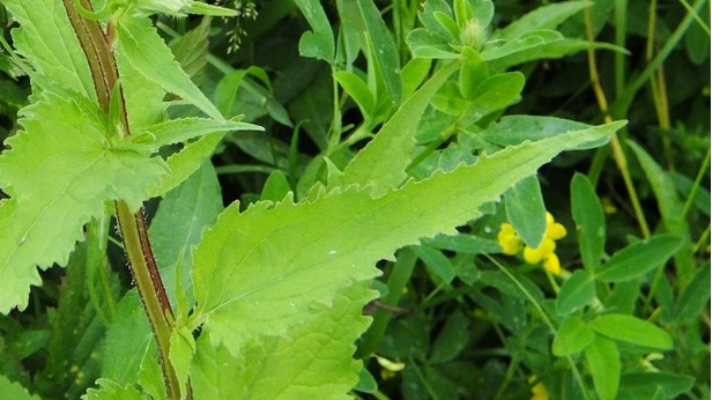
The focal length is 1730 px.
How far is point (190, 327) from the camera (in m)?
0.398
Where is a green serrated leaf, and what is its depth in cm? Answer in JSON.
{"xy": [340, 238], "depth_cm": 38.2}
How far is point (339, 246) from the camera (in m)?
0.382
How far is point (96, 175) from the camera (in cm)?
35.5
